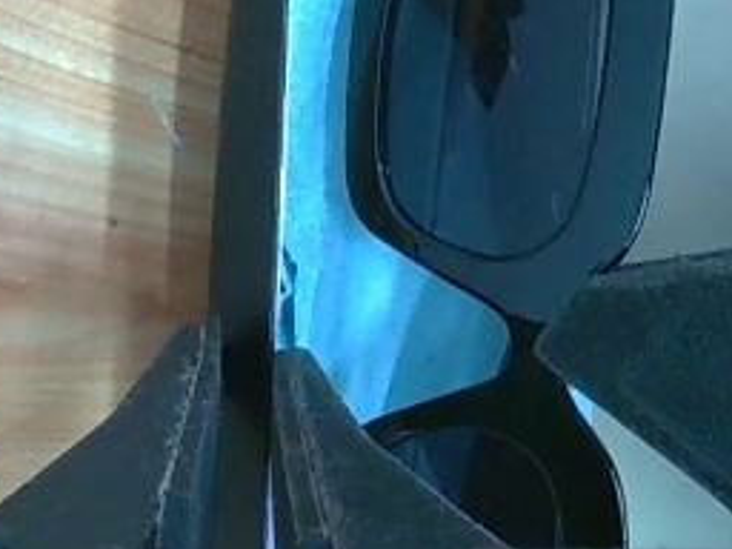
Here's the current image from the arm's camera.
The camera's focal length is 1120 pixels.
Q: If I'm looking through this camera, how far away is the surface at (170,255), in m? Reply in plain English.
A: 0.169 metres, roughly.
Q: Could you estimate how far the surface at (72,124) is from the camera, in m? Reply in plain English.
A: I'd estimate 0.156 metres.
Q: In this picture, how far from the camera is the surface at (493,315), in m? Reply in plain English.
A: Roughly 0.173 metres from the viewpoint.
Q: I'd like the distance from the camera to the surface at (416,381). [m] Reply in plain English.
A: I'd estimate 0.177 metres.
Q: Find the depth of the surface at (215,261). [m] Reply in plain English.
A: 0.152 metres, roughly.
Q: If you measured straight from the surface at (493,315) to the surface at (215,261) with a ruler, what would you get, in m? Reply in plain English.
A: Close to 0.045 metres.
